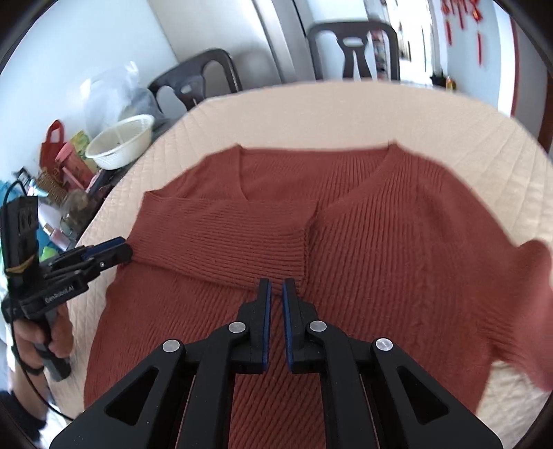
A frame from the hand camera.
Looking at this photo, what's the depth of pixel (99, 164) (meters)?
Answer: Roughly 0.405 m.
Compare the depth of pixel (296, 375) and pixel (273, 284); which is closer to the camera?
Answer: Pixel (296, 375).
Estimate the distance from the camera to pixel (168, 155). Use meters.
Answer: Roughly 0.357 m.
Range to pixel (316, 413) (meters)?
Answer: Roughly 0.083 m.
